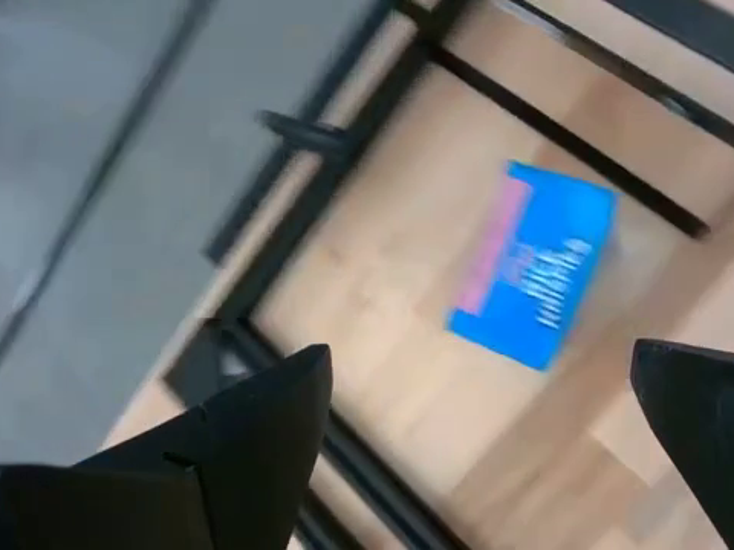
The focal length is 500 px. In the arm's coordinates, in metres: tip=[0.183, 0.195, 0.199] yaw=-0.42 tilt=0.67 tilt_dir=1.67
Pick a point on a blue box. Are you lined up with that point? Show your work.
Blue box: at (532, 315)
Where the gripper would land, going straight down: (580, 384)
Gap right in the picture ≈ -0.006 m
Gap up in the picture ≈ 0.027 m
Picture right, in the arm's axes = (cos(yaw), sin(yaw)) = (cos(-0.42), sin(-0.42)) = (0.913, -0.408)
Picture up, in the arm's axes = (-sin(yaw), cos(yaw)) = (0.408, 0.913)
Move = gap right · picture right + gap up · picture up = -0.006 · (0.913, -0.408) + 0.027 · (0.408, 0.913) = (0.006, 0.027) m
Target = tip + move = (0.183, 0.195) + (0.006, 0.027) = (0.189, 0.222) m
Distance to move = √(0.006² + 0.027²) = 0.028 m
Lined up (within 0.02 m)? 0.028 ≥ 0.02, so no
